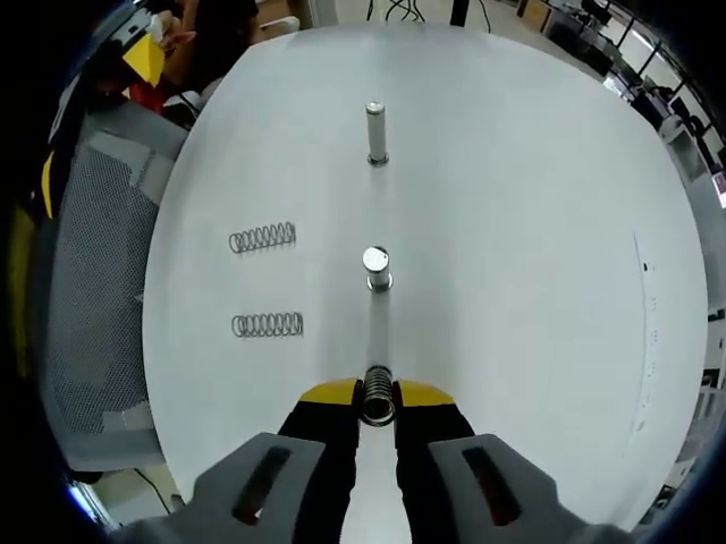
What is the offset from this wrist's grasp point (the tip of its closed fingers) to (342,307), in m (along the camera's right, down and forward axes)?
(-0.024, -0.041, 0.031)

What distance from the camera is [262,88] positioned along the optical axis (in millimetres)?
214

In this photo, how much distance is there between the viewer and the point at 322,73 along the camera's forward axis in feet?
0.691

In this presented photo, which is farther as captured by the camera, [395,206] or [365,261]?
[395,206]

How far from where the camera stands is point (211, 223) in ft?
0.578

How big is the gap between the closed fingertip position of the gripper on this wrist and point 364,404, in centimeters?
3.2

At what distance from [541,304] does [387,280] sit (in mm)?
121

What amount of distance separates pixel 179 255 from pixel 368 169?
19.1 centimetres

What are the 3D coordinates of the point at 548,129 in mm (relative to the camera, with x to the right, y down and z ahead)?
(203, -170, 181)

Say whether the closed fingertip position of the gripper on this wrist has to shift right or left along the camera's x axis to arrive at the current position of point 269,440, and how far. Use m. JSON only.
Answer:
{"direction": "left", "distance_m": 0.035}

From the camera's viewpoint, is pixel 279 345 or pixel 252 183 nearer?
pixel 279 345

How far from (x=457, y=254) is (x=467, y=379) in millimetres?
87

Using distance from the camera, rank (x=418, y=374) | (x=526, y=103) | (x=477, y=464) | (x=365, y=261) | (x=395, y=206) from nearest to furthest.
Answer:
(x=477, y=464) < (x=365, y=261) < (x=418, y=374) < (x=395, y=206) < (x=526, y=103)

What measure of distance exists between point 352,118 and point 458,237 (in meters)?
0.147

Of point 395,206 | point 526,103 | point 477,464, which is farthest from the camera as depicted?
point 526,103

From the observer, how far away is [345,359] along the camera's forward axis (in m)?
0.150

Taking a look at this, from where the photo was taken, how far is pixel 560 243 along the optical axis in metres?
0.156

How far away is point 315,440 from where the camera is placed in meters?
0.060

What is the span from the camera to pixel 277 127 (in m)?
0.193

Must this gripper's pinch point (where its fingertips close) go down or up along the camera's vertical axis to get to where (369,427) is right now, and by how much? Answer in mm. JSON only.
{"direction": "down", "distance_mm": 42}

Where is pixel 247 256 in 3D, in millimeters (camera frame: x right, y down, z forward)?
(-96, -15, 168)

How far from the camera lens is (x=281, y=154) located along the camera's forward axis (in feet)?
0.607

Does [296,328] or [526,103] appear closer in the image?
[296,328]

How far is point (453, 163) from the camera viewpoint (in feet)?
0.570

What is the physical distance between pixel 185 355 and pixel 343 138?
237 mm

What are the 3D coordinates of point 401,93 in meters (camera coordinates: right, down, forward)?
(0.029, -0.190, 0.194)

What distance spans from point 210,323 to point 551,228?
294 millimetres
